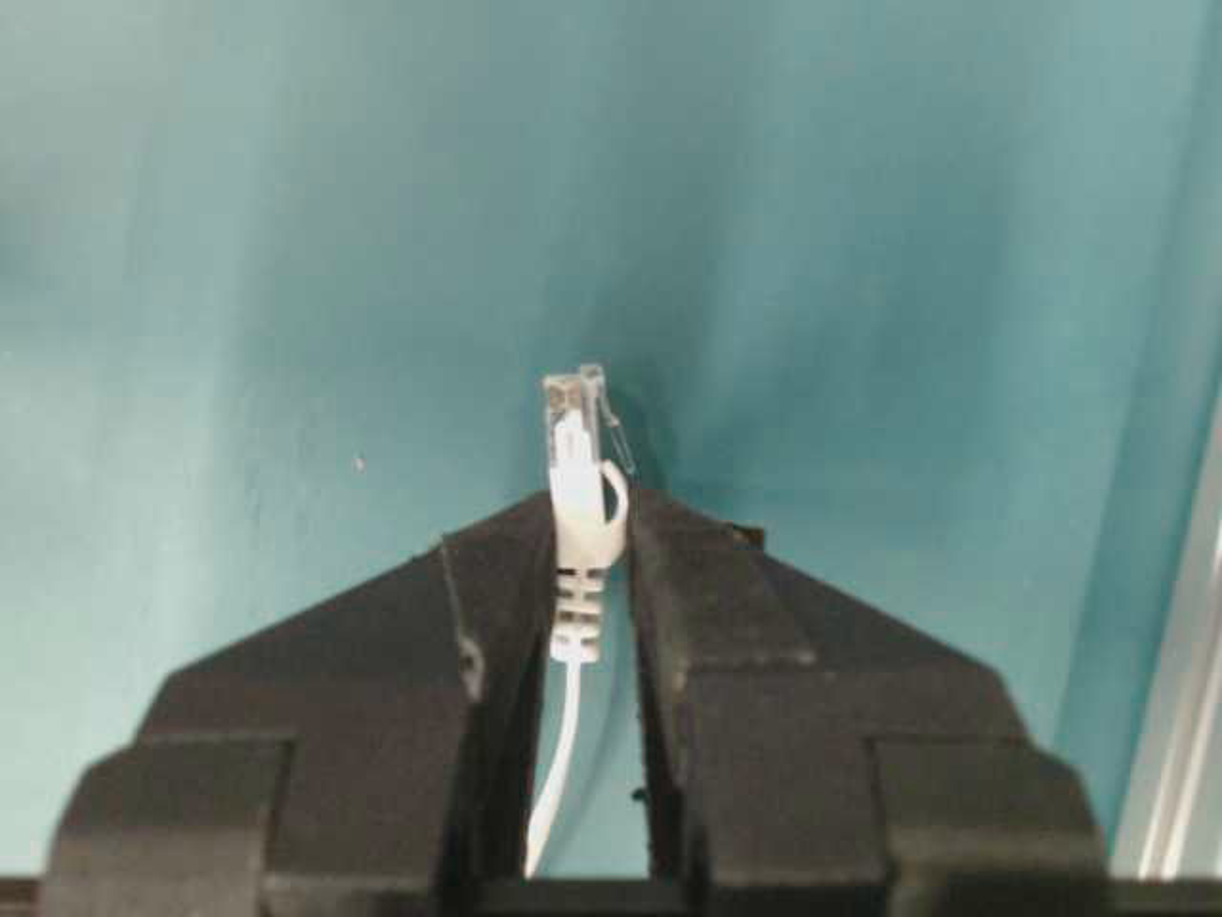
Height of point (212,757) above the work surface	111 mm
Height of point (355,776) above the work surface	112 mm
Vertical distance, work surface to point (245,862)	117 mm
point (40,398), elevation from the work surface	0 mm
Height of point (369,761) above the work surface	111 mm
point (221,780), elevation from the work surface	113 mm
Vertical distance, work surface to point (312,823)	115 mm
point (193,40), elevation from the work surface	0 mm
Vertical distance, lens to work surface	173 mm
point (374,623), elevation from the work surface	94 mm
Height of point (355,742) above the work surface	109 mm
